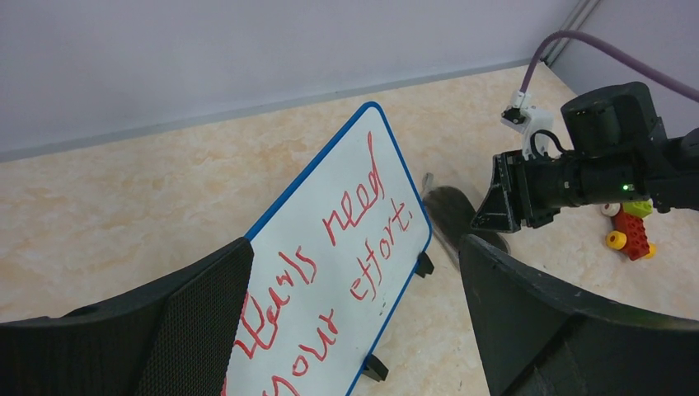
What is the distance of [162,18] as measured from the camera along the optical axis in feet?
1.399

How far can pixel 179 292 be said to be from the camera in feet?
0.290

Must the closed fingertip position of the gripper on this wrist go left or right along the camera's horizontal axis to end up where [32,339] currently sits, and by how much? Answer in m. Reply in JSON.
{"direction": "left", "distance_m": 0.045}

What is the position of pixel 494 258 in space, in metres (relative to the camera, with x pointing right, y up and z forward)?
(0.044, -0.019, 0.113)

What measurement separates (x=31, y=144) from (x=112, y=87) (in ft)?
0.459

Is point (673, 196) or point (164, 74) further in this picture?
point (164, 74)

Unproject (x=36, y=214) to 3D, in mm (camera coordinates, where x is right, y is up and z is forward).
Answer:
(-382, -20, 422)

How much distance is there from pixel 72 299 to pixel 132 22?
0.322 meters

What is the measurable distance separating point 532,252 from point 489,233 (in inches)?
2.94

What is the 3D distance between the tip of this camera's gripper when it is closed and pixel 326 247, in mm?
179

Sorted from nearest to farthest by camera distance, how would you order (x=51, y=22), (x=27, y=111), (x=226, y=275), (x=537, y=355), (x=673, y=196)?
(x=537, y=355) → (x=226, y=275) → (x=673, y=196) → (x=51, y=22) → (x=27, y=111)

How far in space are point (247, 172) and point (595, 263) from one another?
53.9 cm

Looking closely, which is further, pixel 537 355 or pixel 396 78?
pixel 396 78

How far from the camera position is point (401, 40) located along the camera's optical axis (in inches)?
24.54

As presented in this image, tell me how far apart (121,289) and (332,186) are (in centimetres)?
27.5

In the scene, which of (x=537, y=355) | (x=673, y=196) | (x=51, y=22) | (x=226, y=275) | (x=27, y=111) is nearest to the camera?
(x=537, y=355)

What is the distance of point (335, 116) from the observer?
0.605 meters

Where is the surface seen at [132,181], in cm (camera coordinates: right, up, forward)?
(-29.7, 2.3, 47.0)

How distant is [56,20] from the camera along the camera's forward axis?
382 mm

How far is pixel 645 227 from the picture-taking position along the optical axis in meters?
0.554

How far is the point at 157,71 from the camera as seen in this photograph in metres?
0.477

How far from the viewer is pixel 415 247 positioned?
0.448m

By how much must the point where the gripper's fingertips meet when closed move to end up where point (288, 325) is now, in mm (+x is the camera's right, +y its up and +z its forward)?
(-55, -86, 146)

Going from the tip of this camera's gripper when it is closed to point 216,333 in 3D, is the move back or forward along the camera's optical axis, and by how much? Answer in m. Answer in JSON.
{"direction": "back", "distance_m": 0.039}

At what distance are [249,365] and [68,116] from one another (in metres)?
0.436

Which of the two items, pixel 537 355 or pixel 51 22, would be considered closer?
pixel 537 355

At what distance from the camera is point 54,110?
45.9 cm
